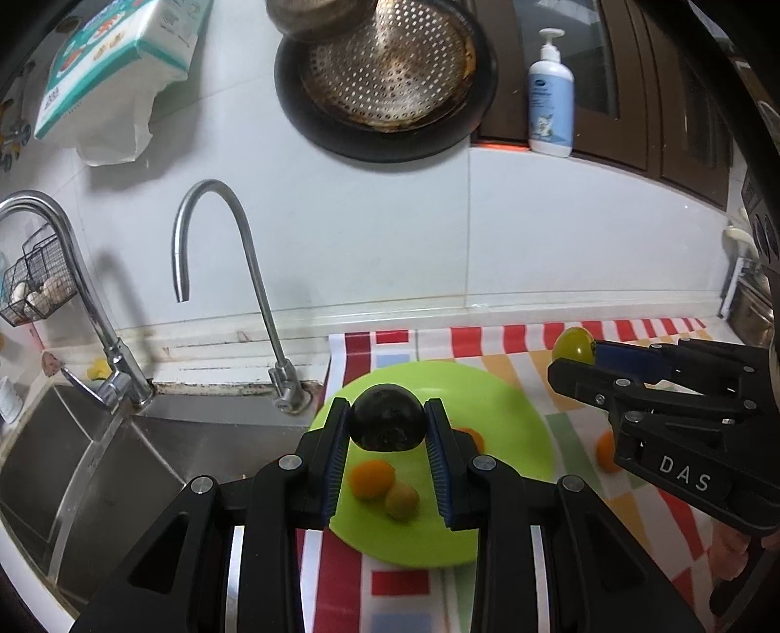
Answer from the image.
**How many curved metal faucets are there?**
Two

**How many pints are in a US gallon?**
8 pints

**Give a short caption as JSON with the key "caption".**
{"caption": "A gripper holds a dark round object over a green plate beside a kitchen sink"}

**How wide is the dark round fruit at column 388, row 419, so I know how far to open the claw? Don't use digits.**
Three centimetres.

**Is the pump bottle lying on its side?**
No, it's upright

